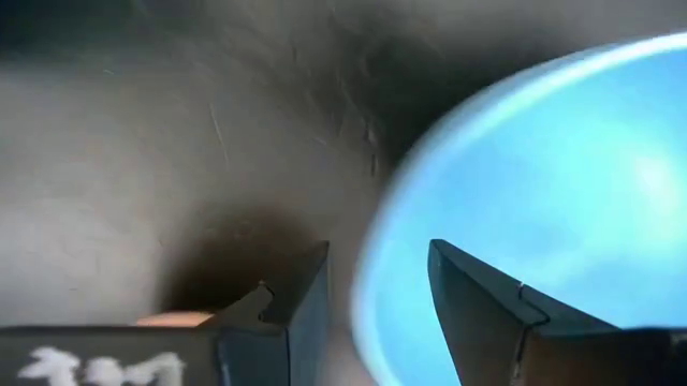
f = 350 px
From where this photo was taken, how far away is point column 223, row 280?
20.0 cm
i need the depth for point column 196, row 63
14.5 cm
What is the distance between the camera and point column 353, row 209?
17.1 cm
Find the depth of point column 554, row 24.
12.8 cm
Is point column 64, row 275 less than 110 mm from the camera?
No
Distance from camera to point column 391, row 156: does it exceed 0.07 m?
Yes
